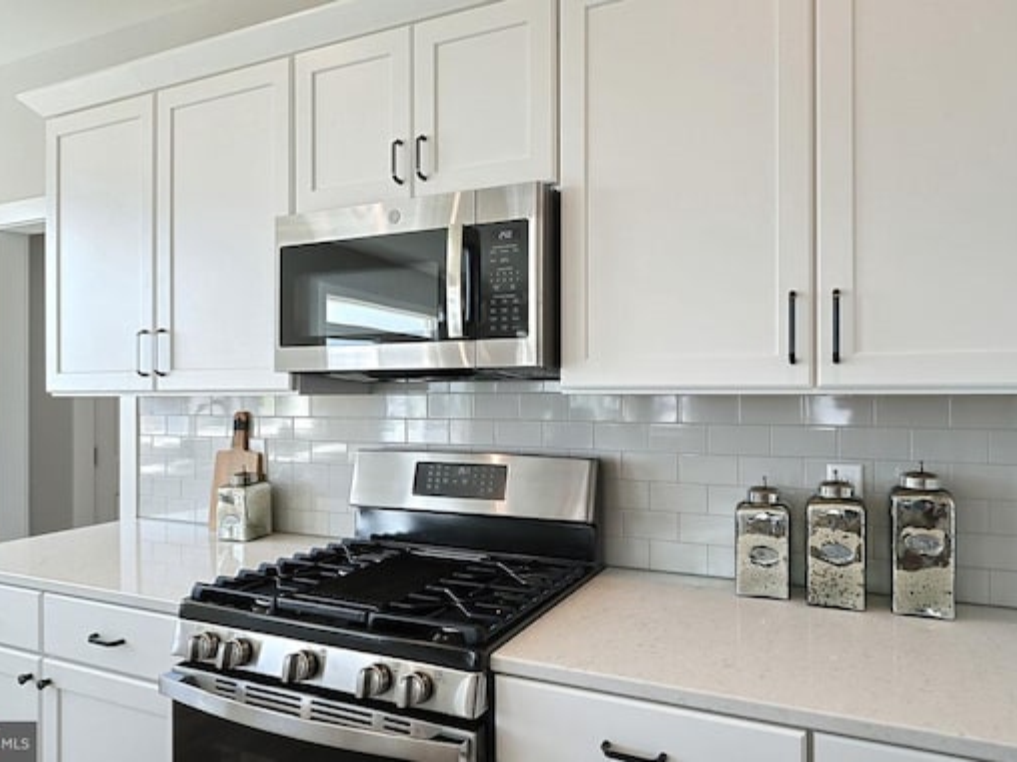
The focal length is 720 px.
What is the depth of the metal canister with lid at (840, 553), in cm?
154.0
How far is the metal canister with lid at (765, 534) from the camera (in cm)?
161.5
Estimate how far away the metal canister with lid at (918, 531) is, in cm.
147.8
